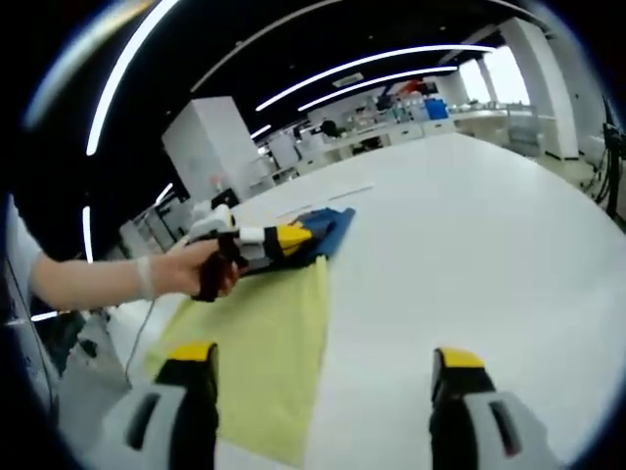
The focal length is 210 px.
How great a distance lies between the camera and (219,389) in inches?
6.39

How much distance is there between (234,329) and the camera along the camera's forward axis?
0.763 ft

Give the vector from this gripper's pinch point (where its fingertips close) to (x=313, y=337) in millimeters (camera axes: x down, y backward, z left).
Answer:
(24, -50, 20)

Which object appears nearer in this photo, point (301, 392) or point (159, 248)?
point (301, 392)

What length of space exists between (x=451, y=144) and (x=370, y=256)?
2.167ft

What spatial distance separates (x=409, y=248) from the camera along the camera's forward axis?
0.231 m

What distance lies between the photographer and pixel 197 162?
100.72 inches

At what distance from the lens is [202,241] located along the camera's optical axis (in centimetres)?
25.6

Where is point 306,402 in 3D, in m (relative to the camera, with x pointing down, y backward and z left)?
(0.116, -0.127, 0.012)

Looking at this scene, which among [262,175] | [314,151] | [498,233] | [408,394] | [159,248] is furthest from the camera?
[159,248]

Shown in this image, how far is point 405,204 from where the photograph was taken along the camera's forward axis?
33.8 cm

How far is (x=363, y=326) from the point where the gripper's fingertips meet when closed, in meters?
0.048

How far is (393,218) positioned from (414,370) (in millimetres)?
242

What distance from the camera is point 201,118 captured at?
2193 mm

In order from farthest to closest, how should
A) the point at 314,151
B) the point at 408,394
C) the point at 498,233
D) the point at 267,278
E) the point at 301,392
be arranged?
the point at 314,151, the point at 267,278, the point at 498,233, the point at 301,392, the point at 408,394

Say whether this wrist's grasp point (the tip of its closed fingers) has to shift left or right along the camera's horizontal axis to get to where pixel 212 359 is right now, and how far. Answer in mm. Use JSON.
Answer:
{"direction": "left", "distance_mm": 67}

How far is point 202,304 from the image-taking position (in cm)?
32.3

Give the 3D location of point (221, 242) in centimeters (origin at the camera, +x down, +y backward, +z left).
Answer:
(-1.2, -25.8, 13.8)

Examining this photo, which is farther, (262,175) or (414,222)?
(262,175)

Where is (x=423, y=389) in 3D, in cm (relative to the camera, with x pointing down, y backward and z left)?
(9.2, -10.3, -6.7)

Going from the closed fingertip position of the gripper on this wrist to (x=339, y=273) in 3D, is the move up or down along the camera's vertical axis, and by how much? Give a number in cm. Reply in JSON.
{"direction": "up", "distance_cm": 2.8}

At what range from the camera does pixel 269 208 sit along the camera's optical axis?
0.748 metres

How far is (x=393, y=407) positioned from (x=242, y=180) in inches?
125.24

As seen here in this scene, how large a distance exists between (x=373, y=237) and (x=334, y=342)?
17.1 centimetres

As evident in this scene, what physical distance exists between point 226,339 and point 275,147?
8.499ft

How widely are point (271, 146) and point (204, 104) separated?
1.552 meters

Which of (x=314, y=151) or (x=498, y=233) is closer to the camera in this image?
(x=498, y=233)
